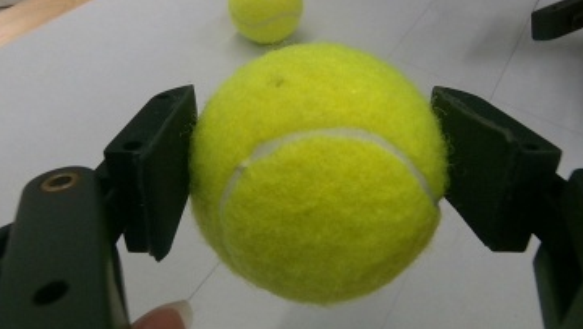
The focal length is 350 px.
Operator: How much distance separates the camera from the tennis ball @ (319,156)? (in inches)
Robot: 2.9 inches
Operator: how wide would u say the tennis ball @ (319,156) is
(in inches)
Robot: 2.6 inches
